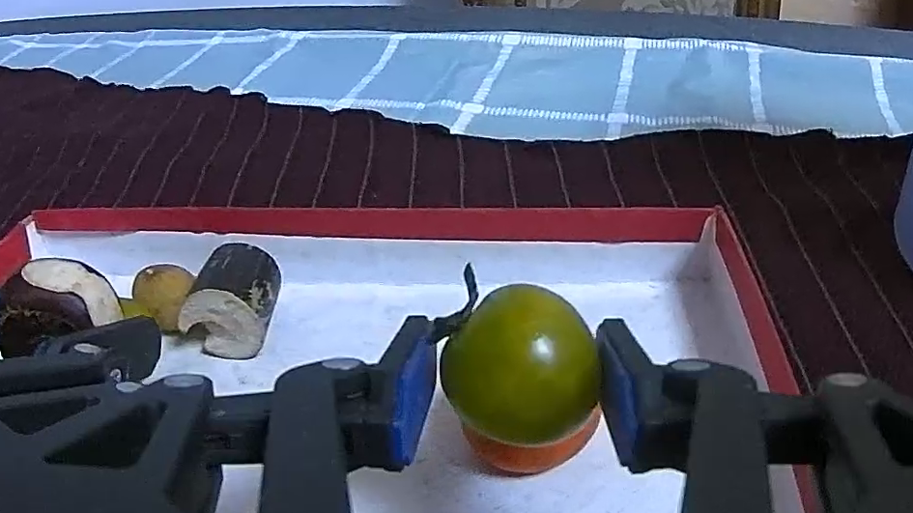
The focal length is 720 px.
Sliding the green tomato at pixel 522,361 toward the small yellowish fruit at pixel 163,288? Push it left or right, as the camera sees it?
left
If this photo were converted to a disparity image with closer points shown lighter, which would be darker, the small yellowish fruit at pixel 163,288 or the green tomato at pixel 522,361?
the small yellowish fruit
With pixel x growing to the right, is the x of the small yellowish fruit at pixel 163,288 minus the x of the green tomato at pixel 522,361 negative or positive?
negative
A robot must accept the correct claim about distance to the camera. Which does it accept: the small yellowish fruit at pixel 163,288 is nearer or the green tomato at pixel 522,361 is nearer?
the green tomato is nearer
